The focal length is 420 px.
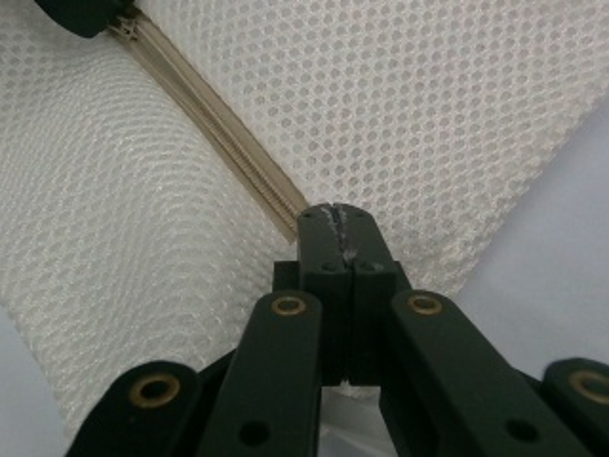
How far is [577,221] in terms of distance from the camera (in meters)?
0.108

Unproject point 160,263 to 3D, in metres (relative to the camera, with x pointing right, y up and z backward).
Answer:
(-0.033, -0.008, -0.095)

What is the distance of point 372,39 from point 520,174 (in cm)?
6.0

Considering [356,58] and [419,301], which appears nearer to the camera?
[419,301]

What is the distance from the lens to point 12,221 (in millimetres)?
105

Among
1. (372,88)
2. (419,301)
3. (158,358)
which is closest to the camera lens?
(419,301)

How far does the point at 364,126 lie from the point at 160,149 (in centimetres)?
5.3

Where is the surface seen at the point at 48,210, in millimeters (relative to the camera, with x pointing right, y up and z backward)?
(-64, 5, -104)

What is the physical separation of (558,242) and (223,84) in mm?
104

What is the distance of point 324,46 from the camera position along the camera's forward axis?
127 mm

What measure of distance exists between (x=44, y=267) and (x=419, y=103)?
10.2 centimetres

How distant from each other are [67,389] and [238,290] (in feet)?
0.135

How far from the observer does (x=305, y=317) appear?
0.213 feet

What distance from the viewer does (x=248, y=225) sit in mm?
102

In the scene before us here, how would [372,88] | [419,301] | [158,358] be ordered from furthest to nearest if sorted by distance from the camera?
[372,88] > [158,358] > [419,301]

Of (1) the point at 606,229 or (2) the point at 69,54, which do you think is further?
(2) the point at 69,54

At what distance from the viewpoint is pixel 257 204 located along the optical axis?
0.349ft

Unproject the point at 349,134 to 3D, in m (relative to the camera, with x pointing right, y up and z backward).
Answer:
(0.012, 0.024, -0.108)

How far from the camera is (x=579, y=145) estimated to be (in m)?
0.116

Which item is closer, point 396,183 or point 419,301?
point 419,301

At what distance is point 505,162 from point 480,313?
0.143ft

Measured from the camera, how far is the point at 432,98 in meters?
0.113

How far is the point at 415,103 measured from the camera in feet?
0.359
